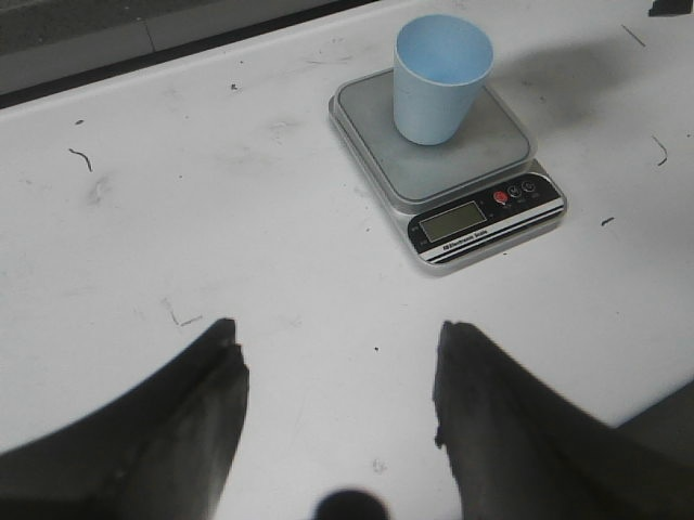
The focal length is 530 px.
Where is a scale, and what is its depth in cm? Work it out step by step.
Location: (473, 195)
Edges: (379, 197), (514, 116)
Span in pixels = √((514 − 379)² + (197 − 116)²) = 157 px
Actual span ≈ 14.6 cm
Depth = focal length × actual span ÷ span in pixels = 530 × 14.6 ÷ 157 = 49.3 cm
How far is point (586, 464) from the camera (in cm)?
6.9
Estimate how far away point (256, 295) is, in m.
0.421
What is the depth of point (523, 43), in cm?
58.6
